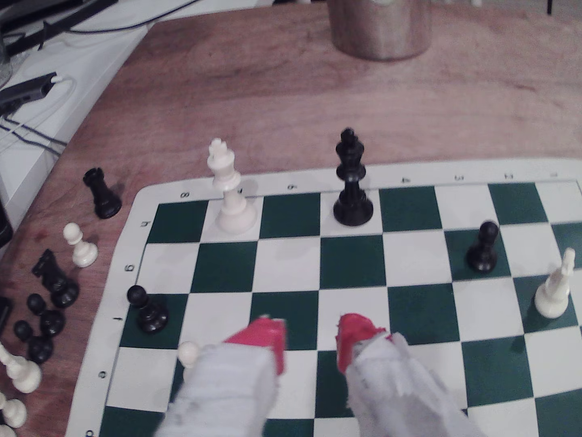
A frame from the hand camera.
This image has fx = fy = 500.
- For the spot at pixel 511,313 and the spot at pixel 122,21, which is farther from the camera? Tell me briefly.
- The farther one is the spot at pixel 122,21.
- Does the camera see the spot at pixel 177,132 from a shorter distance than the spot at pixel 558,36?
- Yes.
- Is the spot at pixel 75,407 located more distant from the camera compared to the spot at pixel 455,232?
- No.
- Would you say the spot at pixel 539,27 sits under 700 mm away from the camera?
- Yes.
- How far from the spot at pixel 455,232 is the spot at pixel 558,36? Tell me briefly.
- Estimated: 311 mm.
